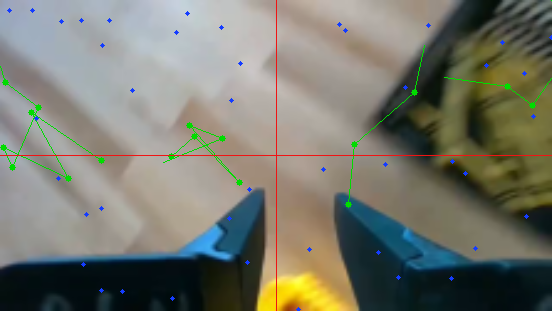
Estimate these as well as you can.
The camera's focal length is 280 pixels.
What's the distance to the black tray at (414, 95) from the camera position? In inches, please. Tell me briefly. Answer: Around 7.6 inches.
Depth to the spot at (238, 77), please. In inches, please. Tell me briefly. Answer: Somewhere near 9.6 inches.
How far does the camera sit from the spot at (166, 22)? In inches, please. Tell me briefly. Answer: 10.5 inches from the camera.
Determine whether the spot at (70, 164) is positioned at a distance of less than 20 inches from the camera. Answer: Yes.
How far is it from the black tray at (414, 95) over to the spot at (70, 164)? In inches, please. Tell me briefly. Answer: Estimated: 13.2 inches.
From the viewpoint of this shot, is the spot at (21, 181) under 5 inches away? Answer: No.
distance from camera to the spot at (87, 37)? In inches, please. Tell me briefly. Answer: Depth: 11.7 inches.
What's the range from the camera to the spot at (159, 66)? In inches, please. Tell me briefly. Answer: Roughly 10.5 inches from the viewpoint.
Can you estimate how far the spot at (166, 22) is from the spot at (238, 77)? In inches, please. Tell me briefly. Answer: I get 3.9 inches.
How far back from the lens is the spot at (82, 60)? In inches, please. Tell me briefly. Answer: It's roughly 11.7 inches from the lens.
